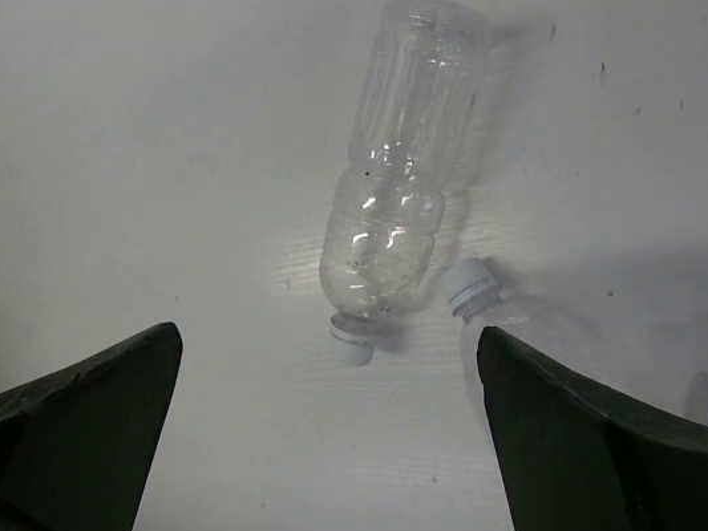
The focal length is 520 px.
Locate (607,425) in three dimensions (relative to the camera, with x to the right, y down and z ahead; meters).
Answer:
(0.037, 0.024, 0.077)

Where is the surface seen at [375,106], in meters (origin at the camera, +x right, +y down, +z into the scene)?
(0.012, -0.092, 0.302)

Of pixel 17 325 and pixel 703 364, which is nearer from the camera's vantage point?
pixel 703 364

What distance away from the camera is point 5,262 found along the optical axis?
0.52 m

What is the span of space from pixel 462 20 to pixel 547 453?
0.28 metres

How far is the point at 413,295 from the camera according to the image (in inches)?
13.35

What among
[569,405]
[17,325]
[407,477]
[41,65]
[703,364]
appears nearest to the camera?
[569,405]

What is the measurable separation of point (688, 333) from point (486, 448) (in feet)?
0.43

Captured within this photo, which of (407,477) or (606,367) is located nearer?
(606,367)

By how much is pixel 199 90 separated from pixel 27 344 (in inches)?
12.54

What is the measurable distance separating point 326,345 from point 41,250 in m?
0.31

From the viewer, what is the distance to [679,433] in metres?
0.07

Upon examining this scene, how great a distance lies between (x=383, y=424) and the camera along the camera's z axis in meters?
0.35

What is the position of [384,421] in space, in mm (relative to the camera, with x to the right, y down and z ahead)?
(21, 106, 352)

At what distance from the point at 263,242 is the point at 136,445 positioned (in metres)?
0.27

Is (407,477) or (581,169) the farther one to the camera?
(407,477)

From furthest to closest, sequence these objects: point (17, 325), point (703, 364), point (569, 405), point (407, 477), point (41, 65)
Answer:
point (17, 325) > point (41, 65) > point (407, 477) > point (703, 364) > point (569, 405)

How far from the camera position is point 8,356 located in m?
0.53

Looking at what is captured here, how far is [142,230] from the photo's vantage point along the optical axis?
43.4 centimetres

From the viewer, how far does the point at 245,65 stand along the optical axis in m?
0.38

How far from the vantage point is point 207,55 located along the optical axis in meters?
0.39

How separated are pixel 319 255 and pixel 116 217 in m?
0.20

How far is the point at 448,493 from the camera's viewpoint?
1.105ft
